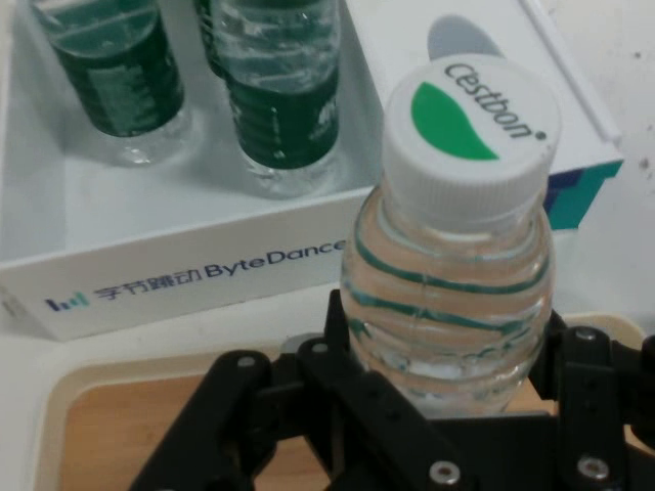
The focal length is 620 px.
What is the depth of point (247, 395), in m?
0.131
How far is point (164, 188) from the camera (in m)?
0.394
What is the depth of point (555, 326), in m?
0.167
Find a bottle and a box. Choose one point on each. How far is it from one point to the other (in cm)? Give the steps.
Bottle: pixel (110, 43), depth ≈ 32.6 cm
Box: pixel (110, 248), depth ≈ 27.9 cm
Difference across the image ≈ 10.8 cm
Depth difference = 32.6 − 27.9 = 4.7 cm
Distance = √(difference across the image² + depth difference²) = √(10.8² + 4.7²) = 11.8 cm
